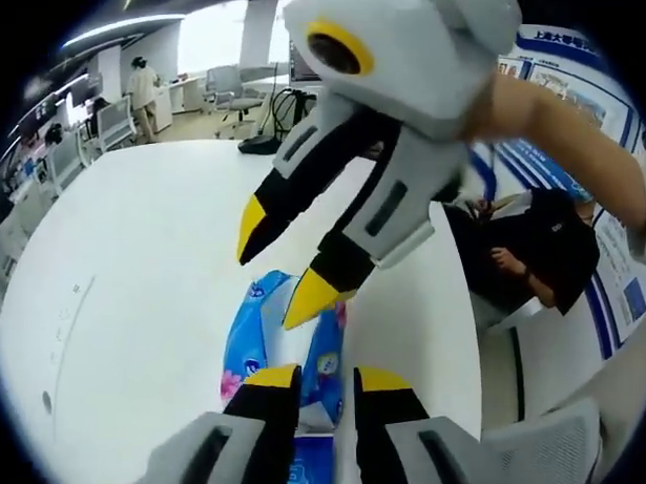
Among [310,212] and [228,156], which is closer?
[310,212]

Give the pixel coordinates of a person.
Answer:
(540,243)

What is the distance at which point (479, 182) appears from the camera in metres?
1.717

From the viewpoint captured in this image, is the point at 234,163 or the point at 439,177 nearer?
the point at 439,177

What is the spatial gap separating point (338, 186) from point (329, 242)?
0.313 metres

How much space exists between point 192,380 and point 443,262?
36.5 centimetres

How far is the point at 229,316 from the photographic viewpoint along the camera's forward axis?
0.689 ft

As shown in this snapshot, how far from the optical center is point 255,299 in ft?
0.573

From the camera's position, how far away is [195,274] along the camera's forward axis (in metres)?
0.237

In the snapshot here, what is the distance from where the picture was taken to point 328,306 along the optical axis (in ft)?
0.372

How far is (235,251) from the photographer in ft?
0.882

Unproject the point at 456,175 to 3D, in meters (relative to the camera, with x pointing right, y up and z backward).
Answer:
(0.054, 0.029, -0.077)

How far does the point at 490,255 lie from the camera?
64.3 cm

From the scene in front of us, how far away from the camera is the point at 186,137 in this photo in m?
2.300

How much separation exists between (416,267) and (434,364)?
139 millimetres

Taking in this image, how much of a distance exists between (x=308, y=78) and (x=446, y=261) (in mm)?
731

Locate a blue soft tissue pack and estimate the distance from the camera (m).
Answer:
[245, 337], 0.148 m

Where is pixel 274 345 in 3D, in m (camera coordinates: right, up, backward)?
(-0.035, -0.074, -0.144)

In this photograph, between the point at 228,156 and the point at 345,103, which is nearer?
the point at 345,103
